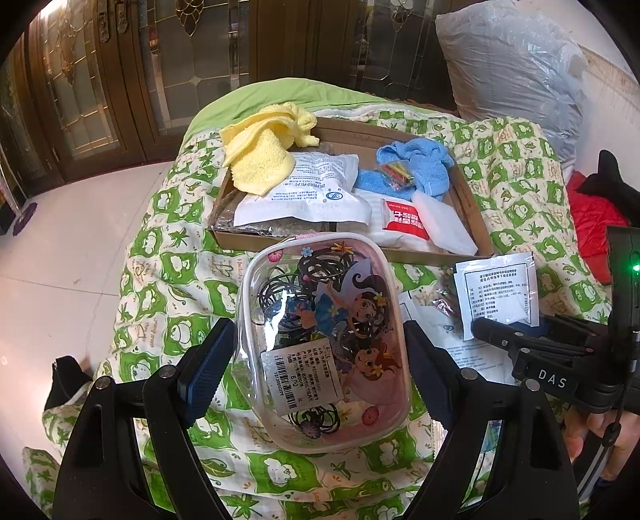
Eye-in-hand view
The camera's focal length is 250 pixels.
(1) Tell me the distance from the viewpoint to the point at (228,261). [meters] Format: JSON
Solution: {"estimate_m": 0.225}
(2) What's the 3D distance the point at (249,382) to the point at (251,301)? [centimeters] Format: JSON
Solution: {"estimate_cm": 3.6}
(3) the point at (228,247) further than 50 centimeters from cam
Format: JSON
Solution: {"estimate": false}
